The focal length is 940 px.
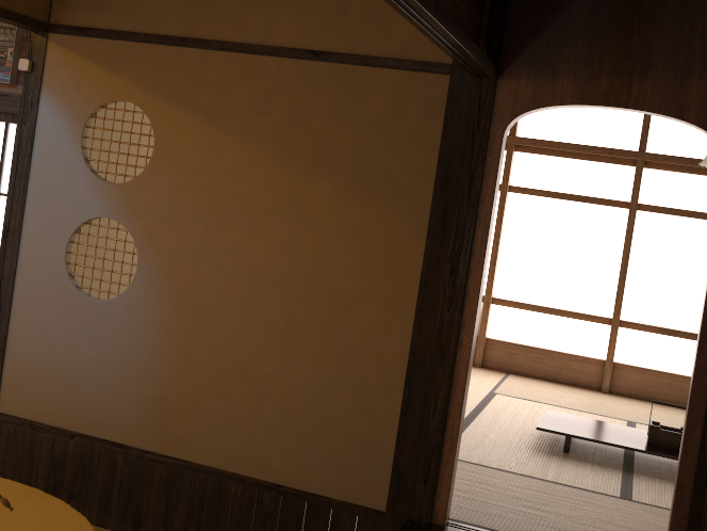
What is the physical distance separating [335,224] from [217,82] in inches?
36.2

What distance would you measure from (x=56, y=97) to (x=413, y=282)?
2.10 meters

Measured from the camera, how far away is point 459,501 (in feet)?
15.4

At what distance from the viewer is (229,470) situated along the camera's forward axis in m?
4.60

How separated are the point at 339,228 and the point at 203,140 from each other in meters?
0.82

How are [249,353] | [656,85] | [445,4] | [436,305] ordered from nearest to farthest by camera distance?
[445,4], [656,85], [436,305], [249,353]

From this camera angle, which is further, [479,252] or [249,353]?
[249,353]

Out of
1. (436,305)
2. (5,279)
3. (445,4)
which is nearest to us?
(445,4)

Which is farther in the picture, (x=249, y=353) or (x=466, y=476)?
(x=466, y=476)

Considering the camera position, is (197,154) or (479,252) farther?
(197,154)

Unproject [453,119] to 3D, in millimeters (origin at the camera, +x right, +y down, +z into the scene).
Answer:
(445, -651, 4204)

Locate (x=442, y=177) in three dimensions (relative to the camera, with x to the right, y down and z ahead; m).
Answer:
(0.40, -0.40, 4.23)

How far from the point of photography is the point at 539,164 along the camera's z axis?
1233cm

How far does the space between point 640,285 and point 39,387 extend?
349 inches

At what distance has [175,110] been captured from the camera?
15.1 feet

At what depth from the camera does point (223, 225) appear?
180 inches

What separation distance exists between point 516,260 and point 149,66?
839cm

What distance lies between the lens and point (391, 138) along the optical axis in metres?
4.30

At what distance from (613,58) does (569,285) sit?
8470mm

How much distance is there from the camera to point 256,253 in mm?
4519

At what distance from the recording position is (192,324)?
4635 millimetres

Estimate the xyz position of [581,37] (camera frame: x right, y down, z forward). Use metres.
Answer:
(0.98, -0.98, 4.03)

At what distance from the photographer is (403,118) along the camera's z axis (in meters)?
4.28
